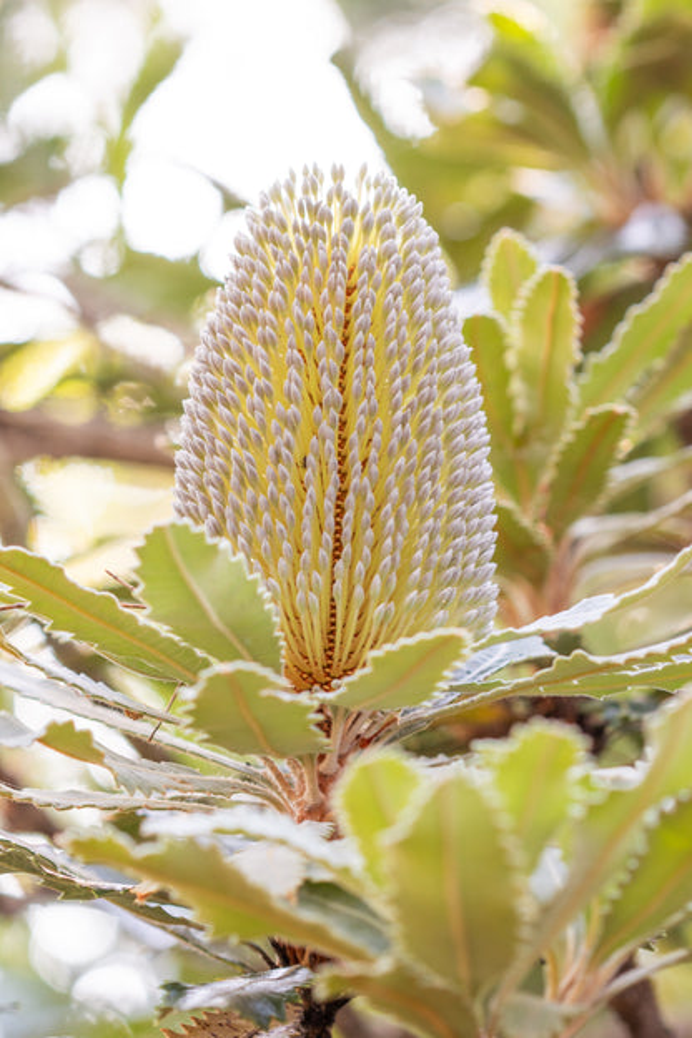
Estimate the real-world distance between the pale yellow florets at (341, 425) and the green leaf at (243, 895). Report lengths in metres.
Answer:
approx. 0.146 metres
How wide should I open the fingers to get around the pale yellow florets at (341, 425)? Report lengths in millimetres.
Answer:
approx. 82 millimetres
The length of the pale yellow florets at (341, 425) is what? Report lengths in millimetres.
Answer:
approx. 135 millimetres
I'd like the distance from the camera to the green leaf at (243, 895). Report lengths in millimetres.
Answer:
approx. 343 millimetres
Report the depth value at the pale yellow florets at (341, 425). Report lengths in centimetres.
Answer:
approx. 44.2 centimetres
